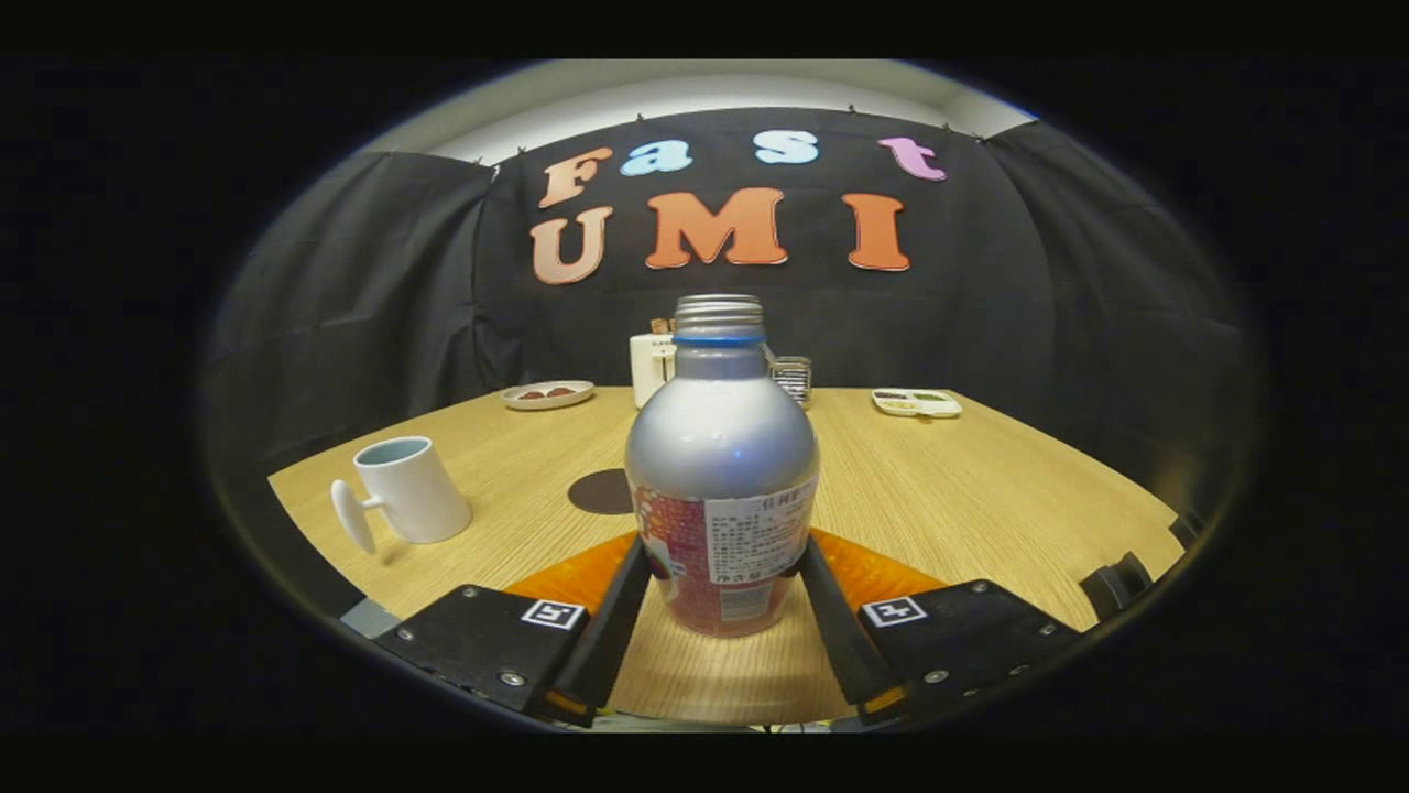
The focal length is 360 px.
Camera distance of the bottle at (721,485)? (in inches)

roughly 3.8 in

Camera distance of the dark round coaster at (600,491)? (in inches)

roughly 13.3 in

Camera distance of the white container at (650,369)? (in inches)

roughly 26.3 in

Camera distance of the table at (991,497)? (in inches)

roughly 10.3 in

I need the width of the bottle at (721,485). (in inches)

roughly 2.5 in

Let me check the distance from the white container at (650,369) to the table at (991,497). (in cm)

roughly 59.9 cm

